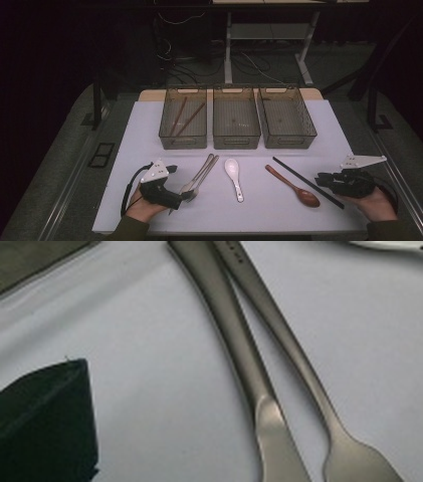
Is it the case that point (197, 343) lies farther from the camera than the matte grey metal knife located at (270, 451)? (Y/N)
Y

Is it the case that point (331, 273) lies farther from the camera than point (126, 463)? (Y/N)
Y

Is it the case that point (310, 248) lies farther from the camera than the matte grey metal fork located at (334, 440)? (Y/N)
Y

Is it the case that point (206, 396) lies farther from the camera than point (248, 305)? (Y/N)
N

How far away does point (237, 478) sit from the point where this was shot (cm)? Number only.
14.2

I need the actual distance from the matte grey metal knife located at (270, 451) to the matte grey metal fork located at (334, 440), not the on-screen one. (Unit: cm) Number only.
2.2

